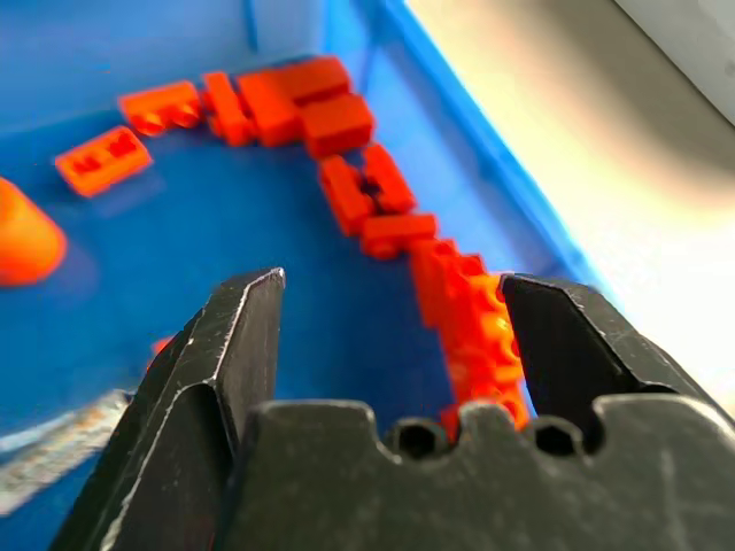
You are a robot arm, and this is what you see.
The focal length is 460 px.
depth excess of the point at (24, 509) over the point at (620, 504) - 9 cm
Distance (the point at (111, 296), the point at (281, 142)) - 10 cm
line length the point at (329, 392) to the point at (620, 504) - 13 cm
